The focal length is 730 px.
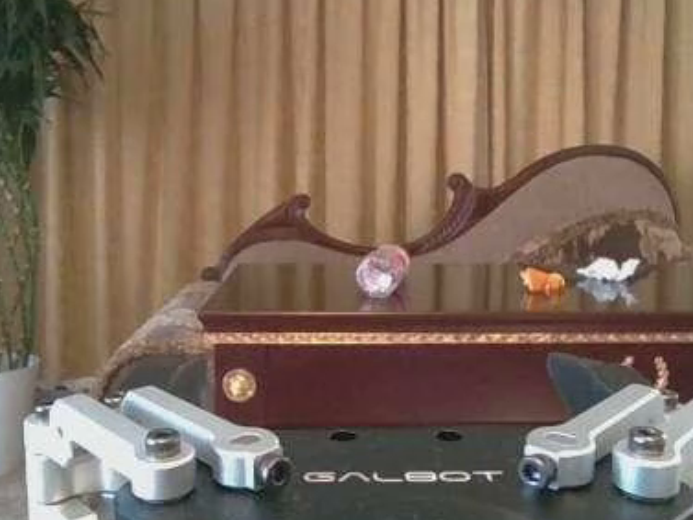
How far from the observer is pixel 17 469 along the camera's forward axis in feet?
7.516

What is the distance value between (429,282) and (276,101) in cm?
203.8

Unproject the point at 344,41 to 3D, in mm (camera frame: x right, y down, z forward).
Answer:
(-9, -926, 2996)

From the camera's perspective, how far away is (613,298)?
1.058m

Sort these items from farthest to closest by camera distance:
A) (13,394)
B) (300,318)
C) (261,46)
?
(261,46) > (13,394) > (300,318)

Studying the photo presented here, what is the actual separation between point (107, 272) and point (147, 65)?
0.889 m

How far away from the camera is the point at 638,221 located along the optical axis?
91.75 inches

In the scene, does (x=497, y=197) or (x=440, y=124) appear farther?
(x=440, y=124)

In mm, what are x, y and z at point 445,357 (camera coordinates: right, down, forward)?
(131, 128, 976)

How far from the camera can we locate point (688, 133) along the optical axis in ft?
10.304

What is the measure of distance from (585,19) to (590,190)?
987mm

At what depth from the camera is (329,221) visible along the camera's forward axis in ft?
10.136

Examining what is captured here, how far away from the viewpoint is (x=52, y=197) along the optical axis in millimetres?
2994

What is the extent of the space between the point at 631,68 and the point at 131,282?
2349mm

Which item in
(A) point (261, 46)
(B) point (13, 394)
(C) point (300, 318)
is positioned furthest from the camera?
(A) point (261, 46)

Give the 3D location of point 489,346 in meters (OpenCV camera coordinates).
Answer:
(0.190, 0.113, 0.975)

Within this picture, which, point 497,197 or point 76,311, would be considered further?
point 76,311

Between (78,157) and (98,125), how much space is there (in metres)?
0.158

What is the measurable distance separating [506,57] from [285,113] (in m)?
0.978

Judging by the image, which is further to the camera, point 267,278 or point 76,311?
point 76,311

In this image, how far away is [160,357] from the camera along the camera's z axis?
162.0 cm

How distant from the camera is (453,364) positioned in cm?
97.8

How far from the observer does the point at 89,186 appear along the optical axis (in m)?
3.014
